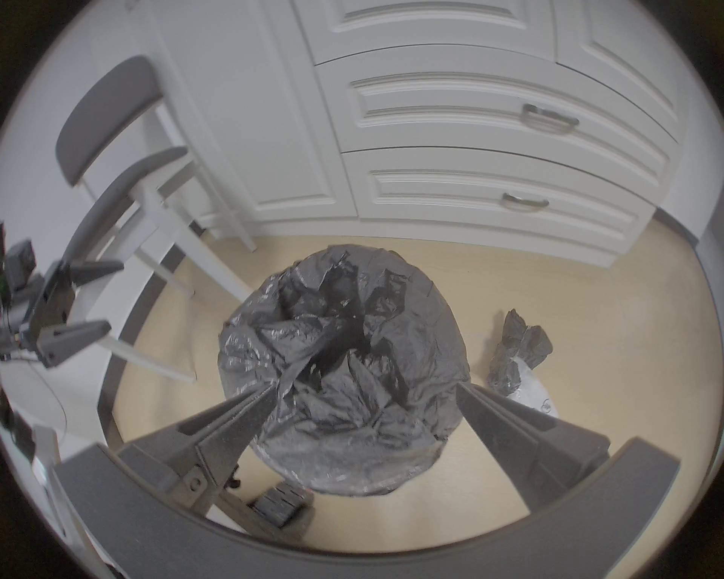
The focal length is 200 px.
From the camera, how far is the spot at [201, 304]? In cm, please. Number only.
58.7
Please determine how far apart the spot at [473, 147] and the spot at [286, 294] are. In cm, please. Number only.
40.2
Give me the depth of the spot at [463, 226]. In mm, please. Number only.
450
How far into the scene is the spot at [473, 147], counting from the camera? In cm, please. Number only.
28.1
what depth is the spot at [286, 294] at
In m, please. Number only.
0.226
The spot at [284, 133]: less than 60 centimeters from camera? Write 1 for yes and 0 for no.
1
